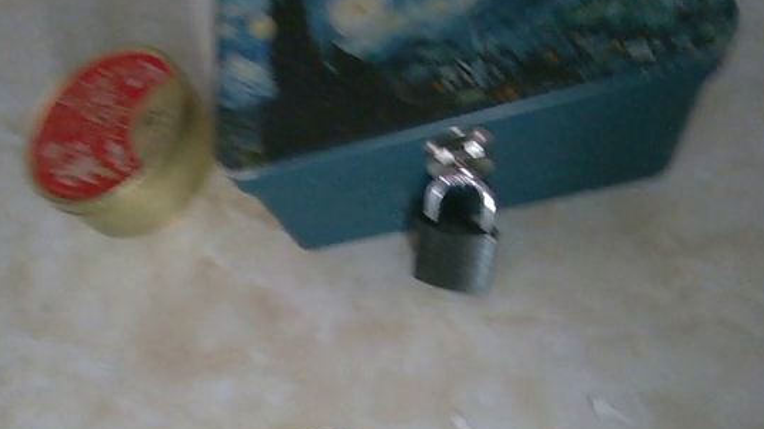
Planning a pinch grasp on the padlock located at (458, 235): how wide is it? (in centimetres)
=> 2.9
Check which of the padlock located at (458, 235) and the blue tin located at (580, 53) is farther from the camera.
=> padlock
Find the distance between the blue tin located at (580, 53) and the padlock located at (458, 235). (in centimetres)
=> 7.3
